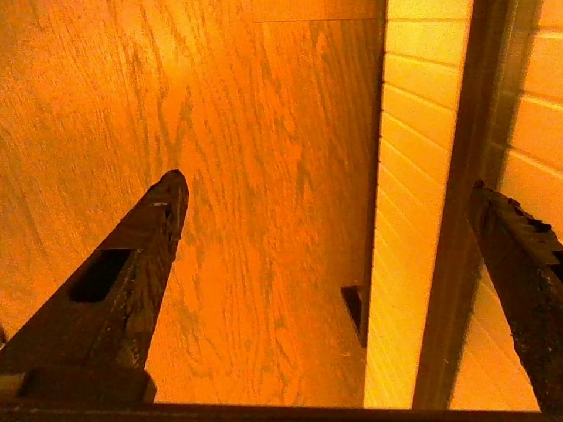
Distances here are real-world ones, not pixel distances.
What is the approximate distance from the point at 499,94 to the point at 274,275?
0.367 m

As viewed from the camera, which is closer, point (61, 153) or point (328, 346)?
point (61, 153)

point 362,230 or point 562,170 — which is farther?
point 362,230

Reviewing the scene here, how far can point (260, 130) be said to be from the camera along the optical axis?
392 mm

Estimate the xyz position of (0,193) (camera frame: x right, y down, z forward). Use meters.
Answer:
(-0.286, -0.018, 0.391)

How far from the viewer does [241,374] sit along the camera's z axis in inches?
21.50

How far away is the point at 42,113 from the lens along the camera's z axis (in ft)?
1.194

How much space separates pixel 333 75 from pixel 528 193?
269 mm

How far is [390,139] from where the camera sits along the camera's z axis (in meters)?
0.276

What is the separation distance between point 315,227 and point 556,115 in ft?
1.096

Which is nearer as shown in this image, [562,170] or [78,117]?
[562,170]

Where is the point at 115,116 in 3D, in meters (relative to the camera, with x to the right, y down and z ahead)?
(-0.162, -0.092, 0.372)

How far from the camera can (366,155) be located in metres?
0.416

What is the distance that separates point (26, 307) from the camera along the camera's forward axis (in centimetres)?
45.2

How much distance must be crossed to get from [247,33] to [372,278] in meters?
0.259

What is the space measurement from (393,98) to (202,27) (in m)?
0.192

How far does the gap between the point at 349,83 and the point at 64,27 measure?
0.266m

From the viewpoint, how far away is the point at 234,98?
1.230 ft

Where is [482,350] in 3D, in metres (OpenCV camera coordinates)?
(0.102, 0.071, 0.187)

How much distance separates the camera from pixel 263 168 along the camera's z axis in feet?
1.347

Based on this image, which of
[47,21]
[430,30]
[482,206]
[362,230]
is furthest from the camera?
[362,230]

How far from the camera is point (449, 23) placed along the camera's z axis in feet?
0.608

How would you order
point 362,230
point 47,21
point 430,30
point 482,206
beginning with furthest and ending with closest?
point 362,230
point 47,21
point 430,30
point 482,206
